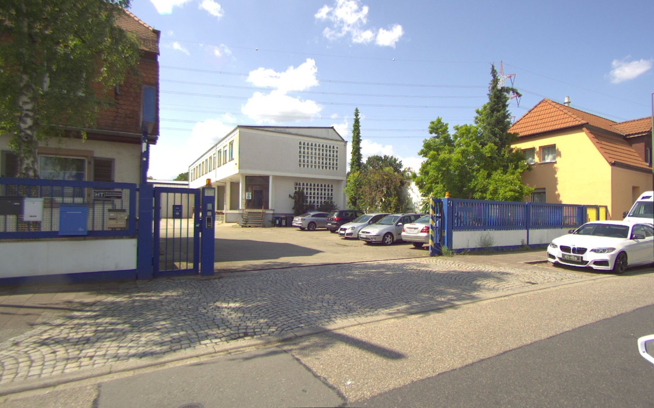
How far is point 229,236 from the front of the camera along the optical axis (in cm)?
1872

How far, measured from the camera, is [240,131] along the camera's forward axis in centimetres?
2941

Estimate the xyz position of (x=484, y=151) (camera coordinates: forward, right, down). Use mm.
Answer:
(18668, 8618, -2968)

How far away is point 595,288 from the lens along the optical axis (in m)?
6.97

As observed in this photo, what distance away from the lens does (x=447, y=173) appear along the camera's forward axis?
18.0m

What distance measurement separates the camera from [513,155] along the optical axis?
20.4m

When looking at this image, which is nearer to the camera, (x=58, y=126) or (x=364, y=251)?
(x=58, y=126)

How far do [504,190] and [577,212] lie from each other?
3.54 meters

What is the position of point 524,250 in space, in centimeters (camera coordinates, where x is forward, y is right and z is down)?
(1255, 728, 160)

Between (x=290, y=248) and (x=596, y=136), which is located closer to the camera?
(x=290, y=248)

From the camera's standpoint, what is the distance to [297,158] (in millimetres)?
32148

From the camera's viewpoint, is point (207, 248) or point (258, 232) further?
point (258, 232)

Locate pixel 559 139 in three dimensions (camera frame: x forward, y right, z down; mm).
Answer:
(18910, 12992, -3612)

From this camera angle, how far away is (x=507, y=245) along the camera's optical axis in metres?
13.2

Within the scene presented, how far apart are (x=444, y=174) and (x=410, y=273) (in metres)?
11.2

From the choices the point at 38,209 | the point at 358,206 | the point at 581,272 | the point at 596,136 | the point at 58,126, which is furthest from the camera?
the point at 358,206

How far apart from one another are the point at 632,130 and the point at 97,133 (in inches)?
1073

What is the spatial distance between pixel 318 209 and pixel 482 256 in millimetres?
22730

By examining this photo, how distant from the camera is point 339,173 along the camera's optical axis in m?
34.6

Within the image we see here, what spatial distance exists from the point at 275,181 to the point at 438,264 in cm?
2433

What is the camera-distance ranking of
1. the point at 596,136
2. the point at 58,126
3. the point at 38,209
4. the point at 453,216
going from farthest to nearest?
the point at 596,136
the point at 453,216
the point at 58,126
the point at 38,209

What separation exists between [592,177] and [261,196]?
24.7m

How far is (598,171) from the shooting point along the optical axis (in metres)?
17.8
